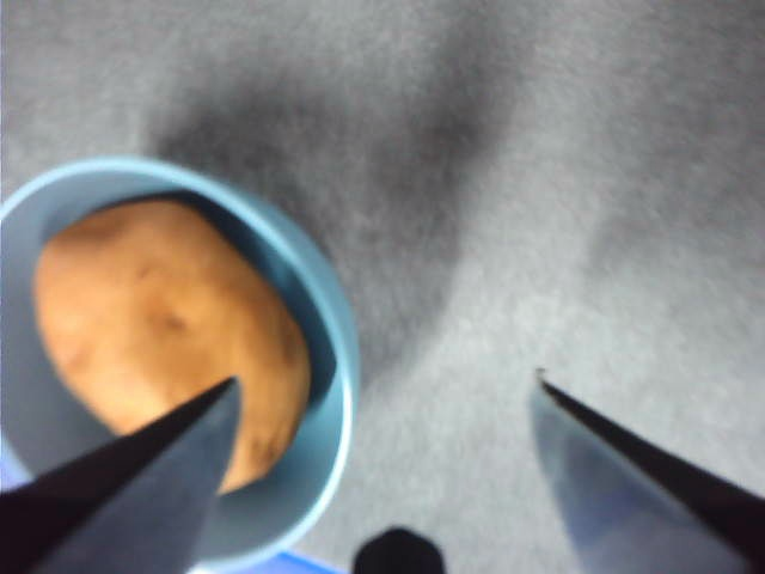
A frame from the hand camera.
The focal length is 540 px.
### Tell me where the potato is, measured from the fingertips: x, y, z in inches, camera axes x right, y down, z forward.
(-2.5, -0.7, 0.5)

